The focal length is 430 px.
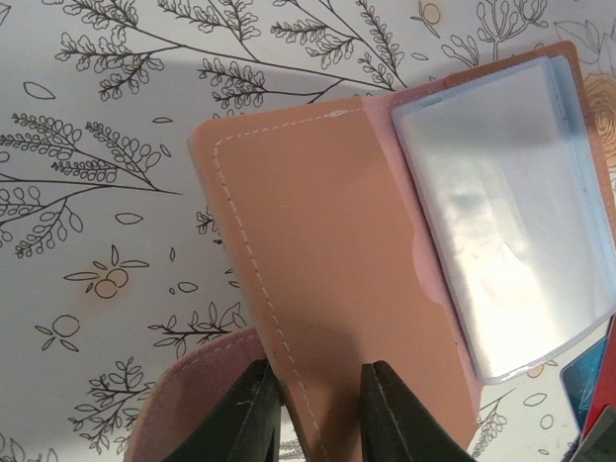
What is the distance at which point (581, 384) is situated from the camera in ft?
0.55

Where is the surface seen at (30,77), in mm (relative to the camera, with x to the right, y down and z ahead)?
(-68, -37, 104)

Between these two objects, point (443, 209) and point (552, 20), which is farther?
point (552, 20)

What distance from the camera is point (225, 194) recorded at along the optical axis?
3.26 inches

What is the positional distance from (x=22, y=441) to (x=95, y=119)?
8.2 cm

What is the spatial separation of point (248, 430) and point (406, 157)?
0.305ft

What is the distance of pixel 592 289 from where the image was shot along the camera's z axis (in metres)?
0.15

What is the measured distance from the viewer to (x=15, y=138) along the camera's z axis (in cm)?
10.3

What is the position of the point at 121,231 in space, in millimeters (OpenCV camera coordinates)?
(-48, 0, 111)

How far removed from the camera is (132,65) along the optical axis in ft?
0.37

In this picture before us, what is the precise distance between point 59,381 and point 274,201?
0.07 meters

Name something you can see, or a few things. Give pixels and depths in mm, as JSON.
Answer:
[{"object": "card holder", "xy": [338, 241], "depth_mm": 103}, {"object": "floral tablecloth", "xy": [43, 241], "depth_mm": 106}]

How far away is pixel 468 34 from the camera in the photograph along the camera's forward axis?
14.7cm

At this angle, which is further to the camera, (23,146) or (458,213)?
(458,213)

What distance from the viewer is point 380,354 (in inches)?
4.19

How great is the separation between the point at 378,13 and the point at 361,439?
0.404ft

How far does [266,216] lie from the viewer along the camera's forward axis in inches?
3.48
